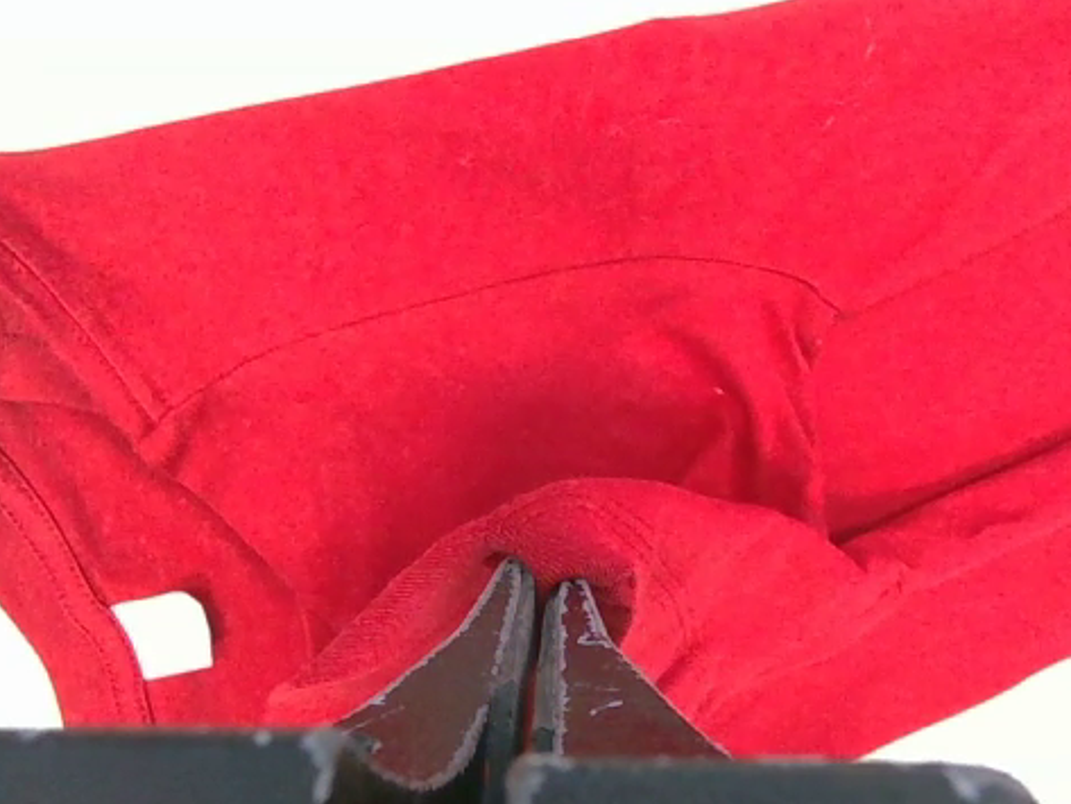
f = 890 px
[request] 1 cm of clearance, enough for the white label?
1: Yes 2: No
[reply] 2
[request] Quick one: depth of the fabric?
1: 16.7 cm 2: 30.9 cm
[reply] 2
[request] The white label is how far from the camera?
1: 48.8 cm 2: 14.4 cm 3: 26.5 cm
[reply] 3
